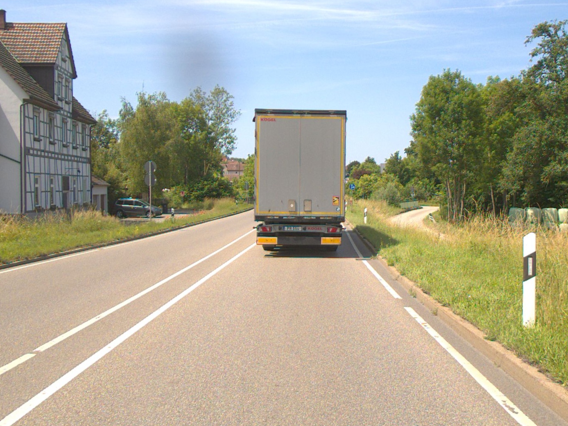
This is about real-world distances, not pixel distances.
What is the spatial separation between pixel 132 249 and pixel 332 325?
46.0 ft

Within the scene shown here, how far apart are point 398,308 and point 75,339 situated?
15.0 feet

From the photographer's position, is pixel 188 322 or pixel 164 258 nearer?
pixel 188 322

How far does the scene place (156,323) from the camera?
8.42 m

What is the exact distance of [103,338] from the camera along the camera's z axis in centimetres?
764

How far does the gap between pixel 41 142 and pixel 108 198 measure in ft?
66.5

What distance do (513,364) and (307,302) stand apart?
180 inches

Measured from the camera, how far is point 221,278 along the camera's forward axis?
44.2ft

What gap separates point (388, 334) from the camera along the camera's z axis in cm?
792

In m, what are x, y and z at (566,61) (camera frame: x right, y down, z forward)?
(19.46, -9.94, 44.54)

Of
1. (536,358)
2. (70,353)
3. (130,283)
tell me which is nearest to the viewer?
(536,358)

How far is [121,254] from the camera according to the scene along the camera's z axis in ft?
62.2

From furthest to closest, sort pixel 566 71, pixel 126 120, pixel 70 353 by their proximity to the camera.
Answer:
pixel 126 120 > pixel 566 71 > pixel 70 353

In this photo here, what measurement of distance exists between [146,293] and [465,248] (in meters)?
7.98

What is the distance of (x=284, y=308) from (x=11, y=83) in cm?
3750

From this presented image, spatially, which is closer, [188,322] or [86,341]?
[86,341]

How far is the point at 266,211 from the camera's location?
17.9m

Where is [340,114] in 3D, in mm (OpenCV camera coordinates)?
(1544, -2561, 17908)

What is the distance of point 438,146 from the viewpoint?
54.2m

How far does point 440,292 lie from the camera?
32.4 feet

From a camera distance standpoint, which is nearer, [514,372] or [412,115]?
[514,372]

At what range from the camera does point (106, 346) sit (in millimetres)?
7137

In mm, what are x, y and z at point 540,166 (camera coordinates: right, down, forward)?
(19301, -3299, 48853)
